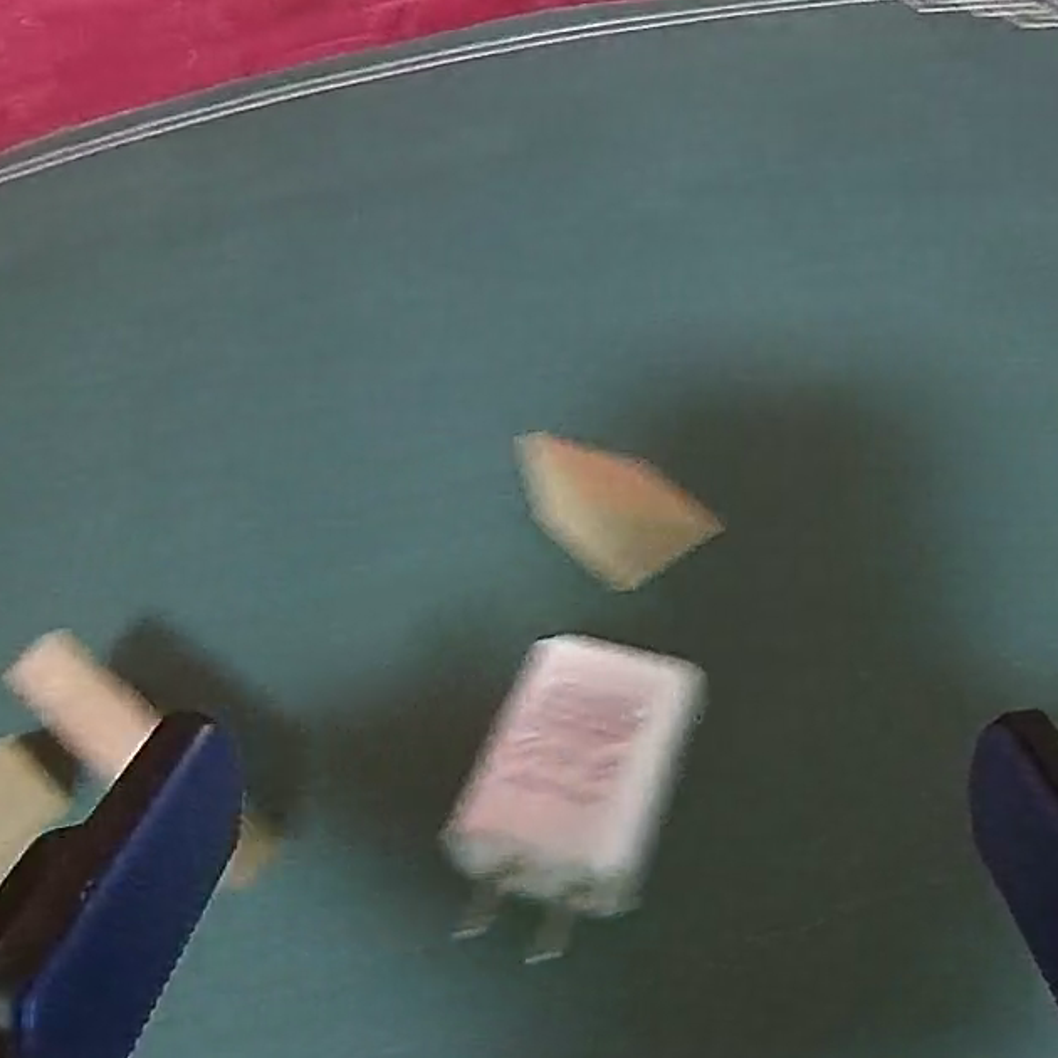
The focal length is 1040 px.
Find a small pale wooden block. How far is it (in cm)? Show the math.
Pixel: (620, 516)
Edges: (522, 437), (673, 561)
Apparent size = sqrt((673 - 522)^2 + (561 - 437)^2) = 195 px
Actual size ≈ 4.3 cm
Depth = focal length * actual size / apparent size = 1040 * 4.3 / 195 = 22.9 cm
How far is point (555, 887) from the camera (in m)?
0.161
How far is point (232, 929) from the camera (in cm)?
16.6
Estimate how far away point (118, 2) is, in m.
0.453
